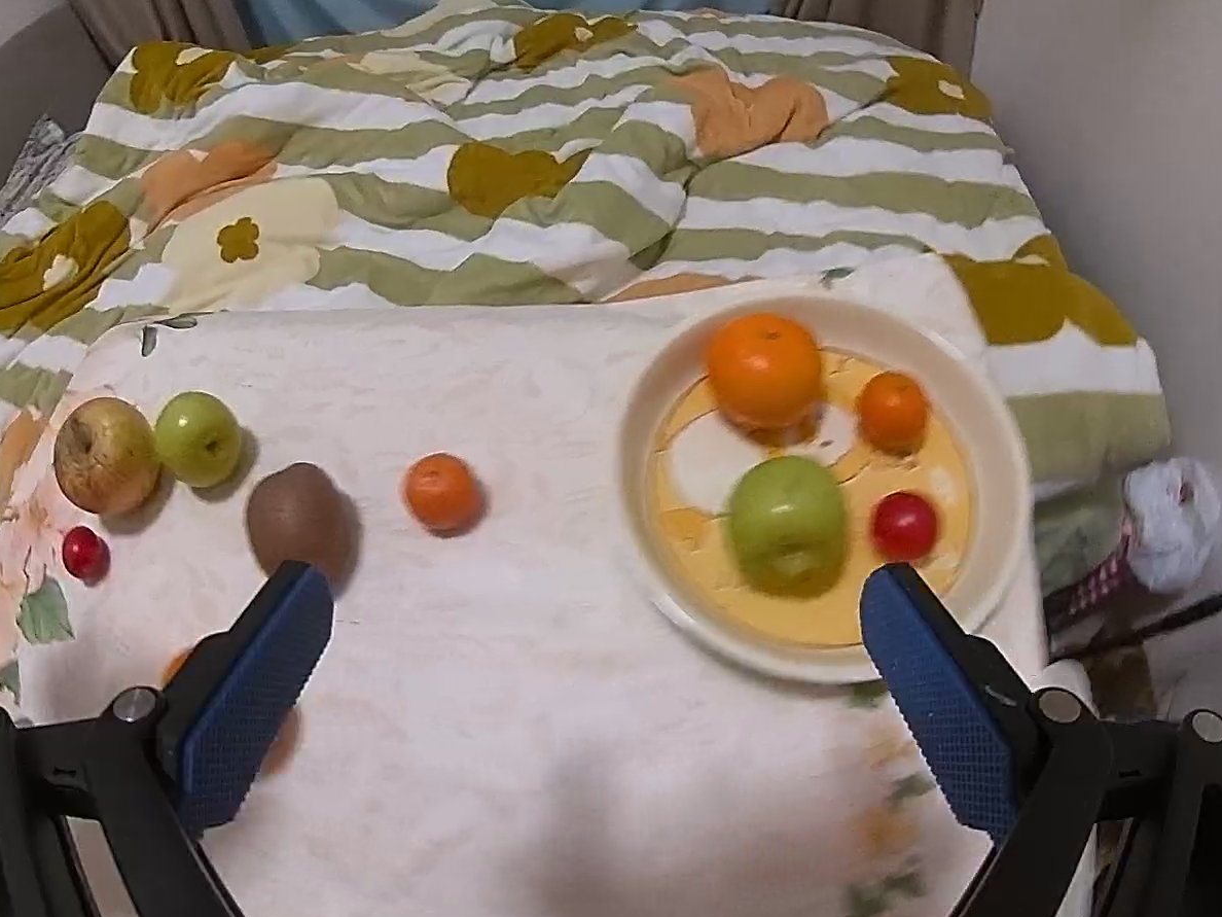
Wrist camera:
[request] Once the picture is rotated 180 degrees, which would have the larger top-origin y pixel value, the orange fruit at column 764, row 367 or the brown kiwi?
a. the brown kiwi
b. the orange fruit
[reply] b
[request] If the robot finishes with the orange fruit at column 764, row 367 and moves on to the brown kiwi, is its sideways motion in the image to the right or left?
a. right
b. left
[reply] b
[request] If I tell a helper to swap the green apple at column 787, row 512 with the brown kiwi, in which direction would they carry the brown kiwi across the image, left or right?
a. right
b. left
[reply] a
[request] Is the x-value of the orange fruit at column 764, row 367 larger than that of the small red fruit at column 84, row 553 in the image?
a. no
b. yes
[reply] b
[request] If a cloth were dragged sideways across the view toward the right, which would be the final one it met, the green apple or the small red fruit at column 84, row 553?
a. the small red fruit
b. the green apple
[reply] b
